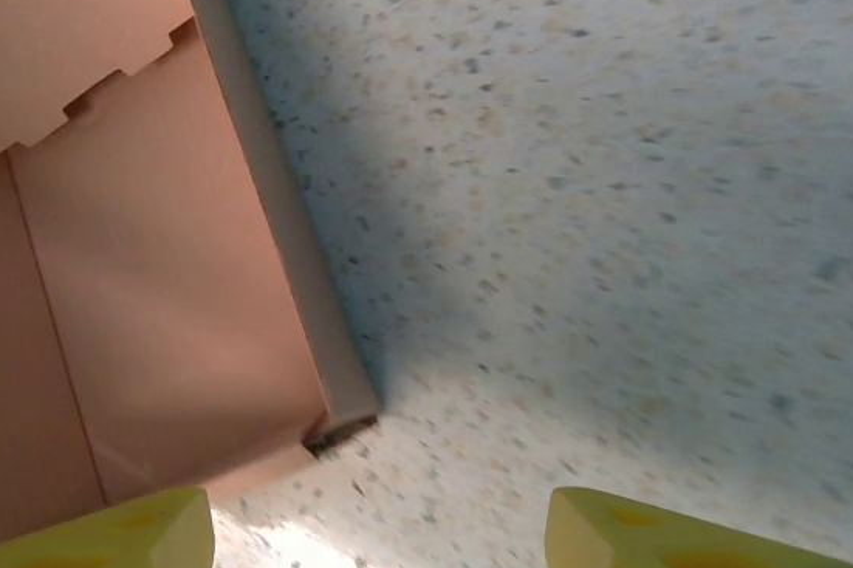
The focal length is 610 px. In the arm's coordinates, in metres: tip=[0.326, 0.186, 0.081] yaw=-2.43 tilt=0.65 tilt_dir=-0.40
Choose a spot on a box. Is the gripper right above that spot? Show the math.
Box: pixel (110, 325)
Going straight down, the gripper lands at: (461, 453)
Error right in the image ≈ -0.114 m
Error up in the image ≈ 0.036 m
Image right, in the arm's axes = (cos(yaw), sin(yaw)) = (cos(-2.43), sin(-2.43)) = (-0.757, -0.653)
Image up, in the arm's axes = (-sin(yaw), cos(yaw)) = (0.653, -0.757)
Move = error right * image right + error up * image up = -0.114 * (-0.757, -0.653) + 0.036 * (0.653, -0.757) = (0.110, 0.047) m
New position = tip + move = (0.326, 0.186) + (0.110, 0.047) = (0.436, 0.233) m
Distance to move = sqrt(0.110^2 + 0.047^2) = 0.120 m
Lined up (within 0.02 m)? 0.120 >= 0.02, so no
